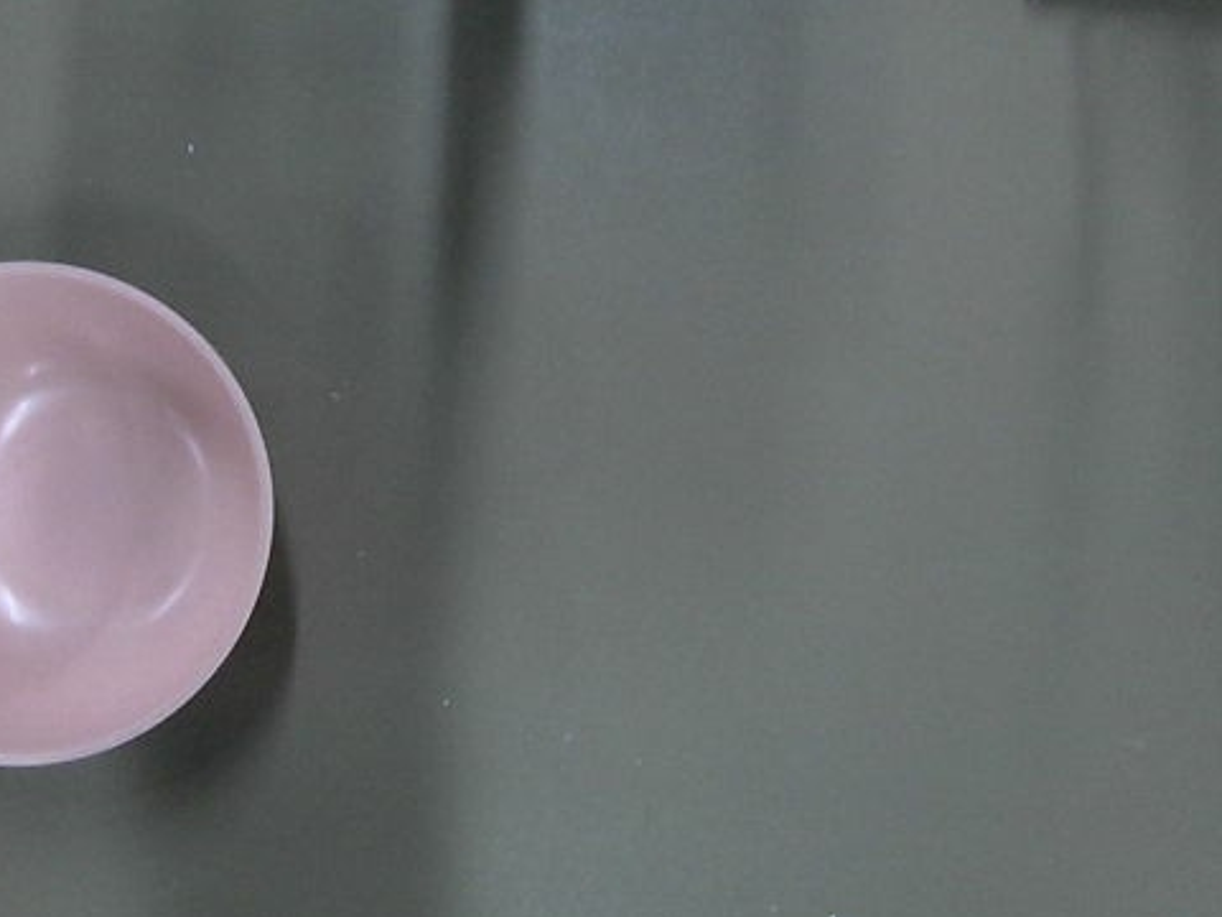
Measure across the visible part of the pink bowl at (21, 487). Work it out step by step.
True size: about 13.6 cm
Opposite edges: (21, 263), (21, 762)
Apparent size = 762 - 263 = 499 px
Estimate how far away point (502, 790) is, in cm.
36.6
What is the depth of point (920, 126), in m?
0.374
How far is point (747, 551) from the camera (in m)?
0.369
